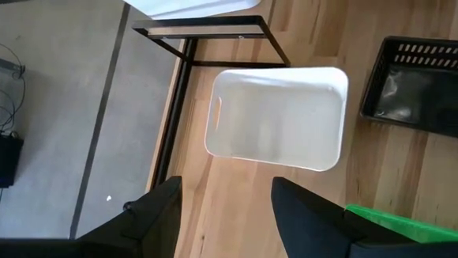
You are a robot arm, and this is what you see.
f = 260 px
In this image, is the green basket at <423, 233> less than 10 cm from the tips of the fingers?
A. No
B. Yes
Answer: A
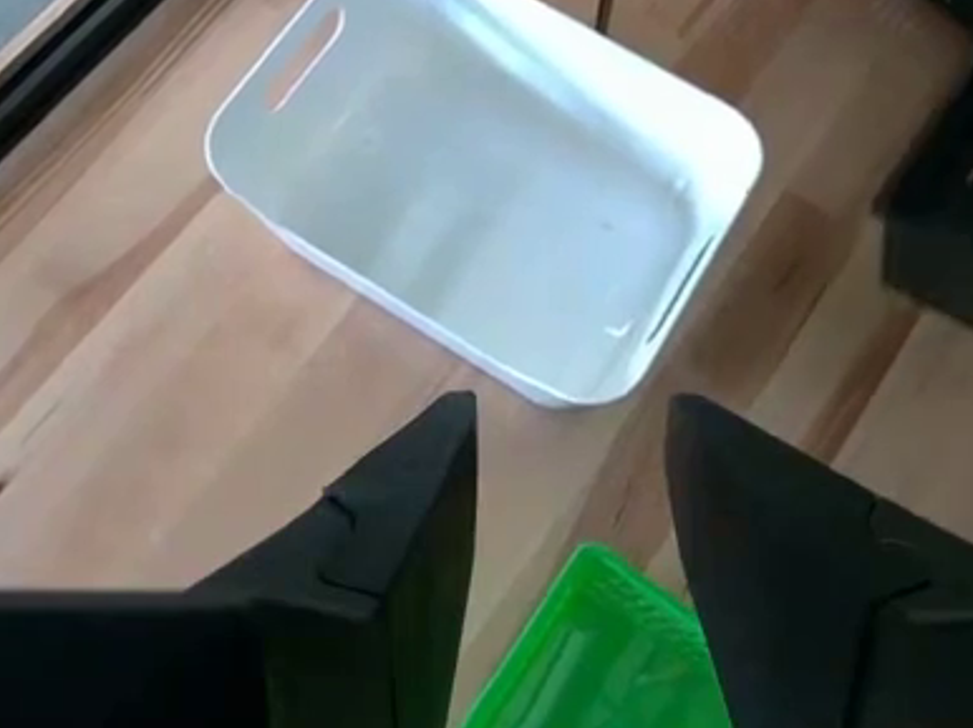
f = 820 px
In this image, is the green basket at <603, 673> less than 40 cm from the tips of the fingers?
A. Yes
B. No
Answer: A
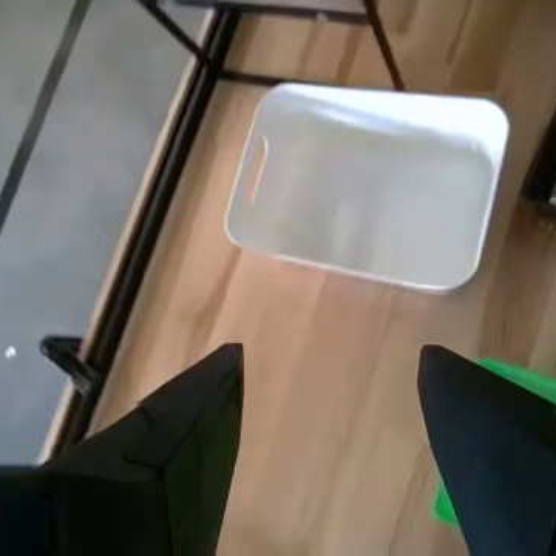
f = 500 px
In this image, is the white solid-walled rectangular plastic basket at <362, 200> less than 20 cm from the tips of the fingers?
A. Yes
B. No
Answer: B
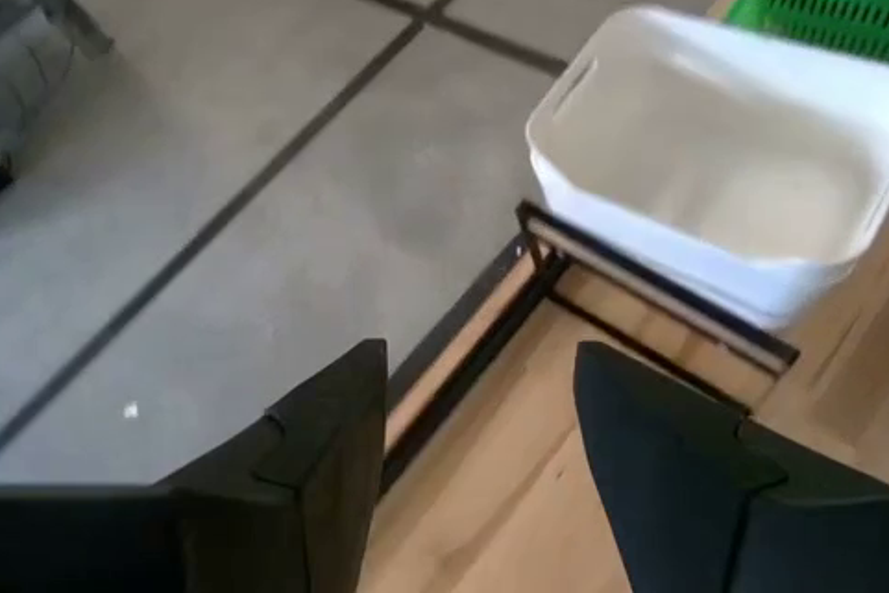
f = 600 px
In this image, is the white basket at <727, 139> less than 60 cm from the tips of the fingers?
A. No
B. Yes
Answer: B
